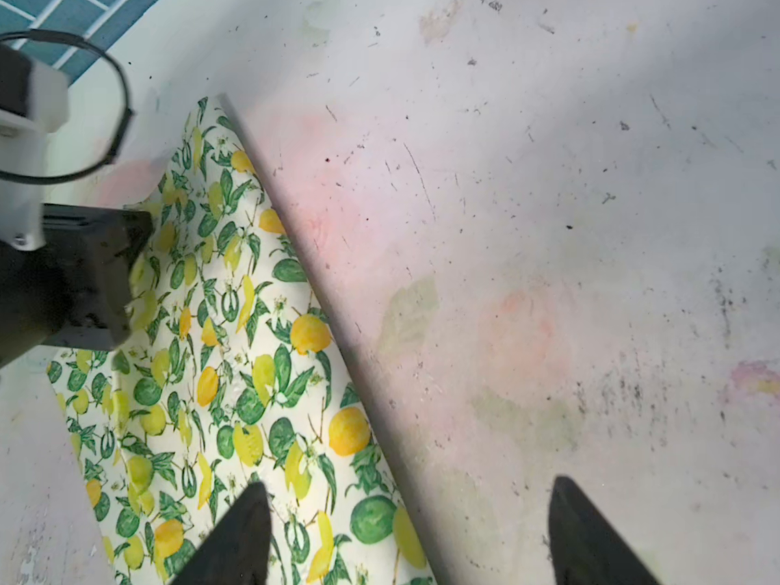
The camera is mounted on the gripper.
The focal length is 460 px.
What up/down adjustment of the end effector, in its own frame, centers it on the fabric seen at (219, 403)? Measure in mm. down 135mm
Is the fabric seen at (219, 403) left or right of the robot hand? left
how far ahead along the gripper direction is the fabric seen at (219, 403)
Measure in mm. 153mm
